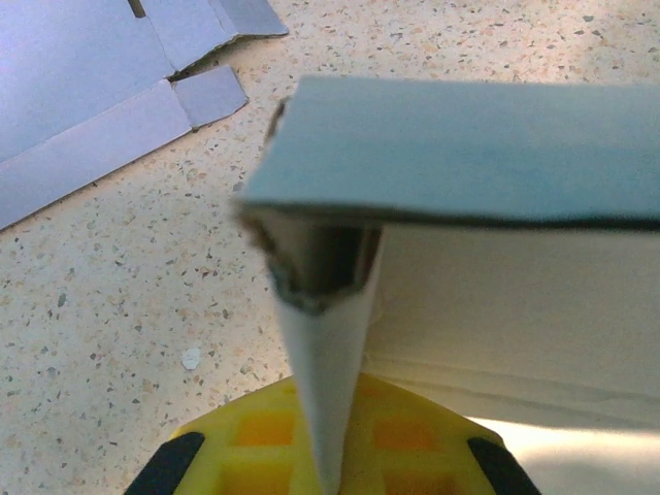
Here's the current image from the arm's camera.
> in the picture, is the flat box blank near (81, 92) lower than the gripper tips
No.
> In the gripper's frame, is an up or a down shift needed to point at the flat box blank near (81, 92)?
You'd move up.
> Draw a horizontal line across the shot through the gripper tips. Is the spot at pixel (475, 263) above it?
Yes.
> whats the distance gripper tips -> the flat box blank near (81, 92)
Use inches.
7.2 in, roughly.
